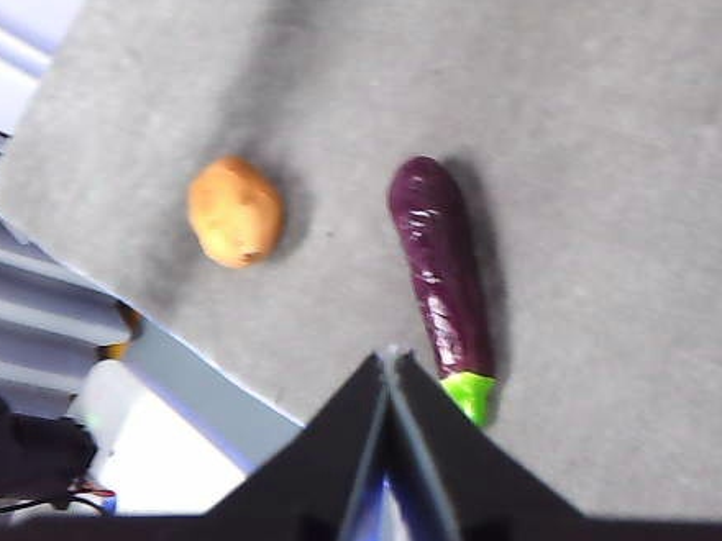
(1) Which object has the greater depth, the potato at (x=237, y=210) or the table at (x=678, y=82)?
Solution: The potato
